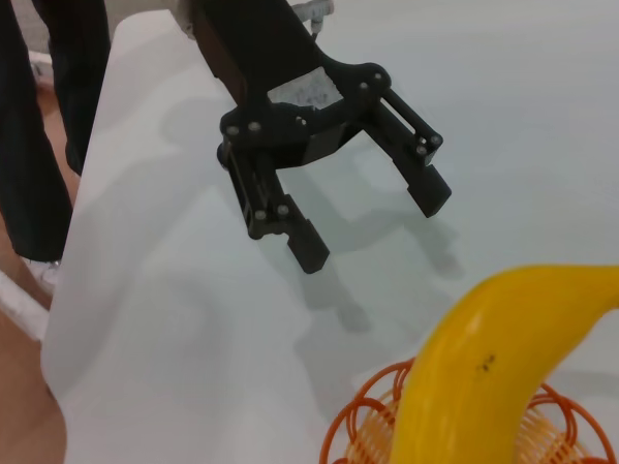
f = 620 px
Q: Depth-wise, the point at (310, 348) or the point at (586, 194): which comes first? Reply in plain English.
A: The point at (310, 348) is closer.
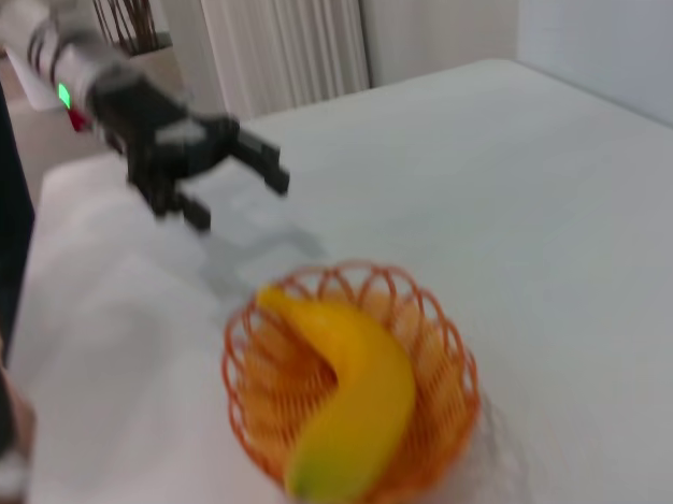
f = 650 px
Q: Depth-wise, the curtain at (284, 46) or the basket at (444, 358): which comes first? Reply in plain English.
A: The basket is closer.
